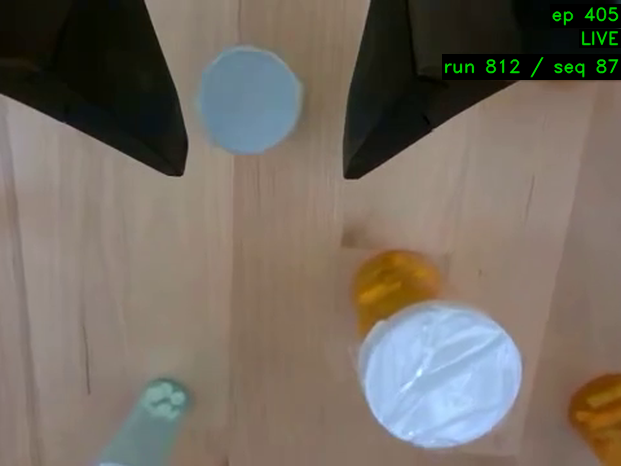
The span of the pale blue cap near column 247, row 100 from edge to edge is 1.1 in.
